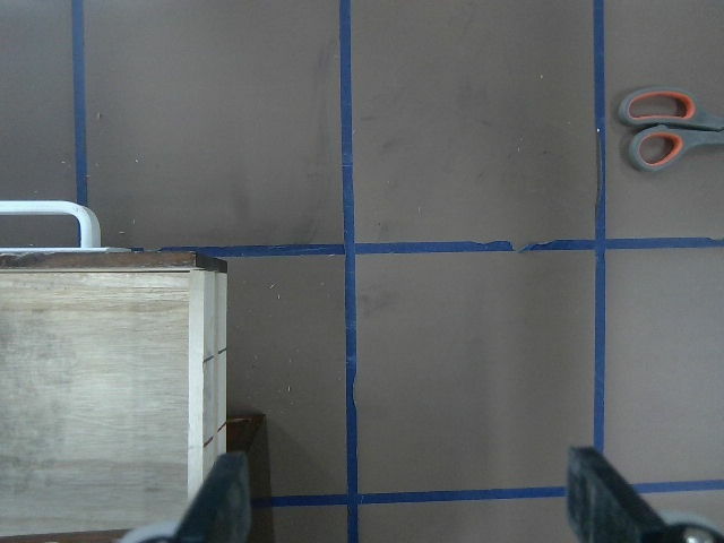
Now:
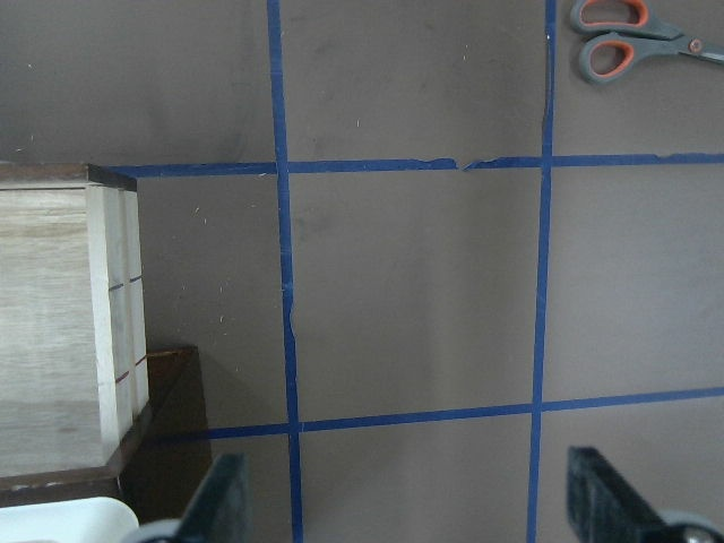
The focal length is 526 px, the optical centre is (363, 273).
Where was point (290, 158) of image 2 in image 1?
[357, 240]
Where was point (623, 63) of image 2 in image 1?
[672, 153]
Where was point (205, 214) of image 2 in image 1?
[278, 290]
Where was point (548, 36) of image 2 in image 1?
[598, 129]
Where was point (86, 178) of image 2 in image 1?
[193, 264]
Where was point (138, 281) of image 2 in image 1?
[224, 353]
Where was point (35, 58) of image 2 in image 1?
[142, 155]
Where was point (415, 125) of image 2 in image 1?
[473, 210]
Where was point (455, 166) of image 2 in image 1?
[511, 248]
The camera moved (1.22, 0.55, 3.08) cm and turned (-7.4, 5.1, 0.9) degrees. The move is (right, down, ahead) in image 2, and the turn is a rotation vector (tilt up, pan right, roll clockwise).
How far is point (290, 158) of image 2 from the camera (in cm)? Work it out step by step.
Same point in image 1: (357, 240)
Lens distortion: small
With the camera's turn undone = (357, 240) rotated by (7.4, -5.1, -0.9) degrees = (308, 171)
Shift in x = 308 − 290 = 18 px
Pixels from centre = 308 − 363 = -55 px
Depth = (focal length × move right − pixels from centre × move ahead) ÷ shift = (526 × 1.22 − (-55) × 3.08) ÷ 18 = (641.72 − (-169.4)) ÷ 18 = 811.12 ÷ 18 = 45.1 cm
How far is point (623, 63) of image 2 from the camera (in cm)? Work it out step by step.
Same point in image 1: (672, 153)
Lens distortion: small
With the camera's turn undone = (672, 153) rotated by (7.4, -5.1, -0.9) degrees = (620, 82)
Shift in y = 82 − 63 = 19 px
Pixels from centre = 82 − 273 = -191 px
Depth = (focal length × move down − pixels from centre × move ahead) ÷ shift = (526 × 0.55 − (-191) × 3.08) ÷ 19 = (289.3 − (-588.28)) ÷ 19 = 877.58 ÷ 19 = 46.2 cm
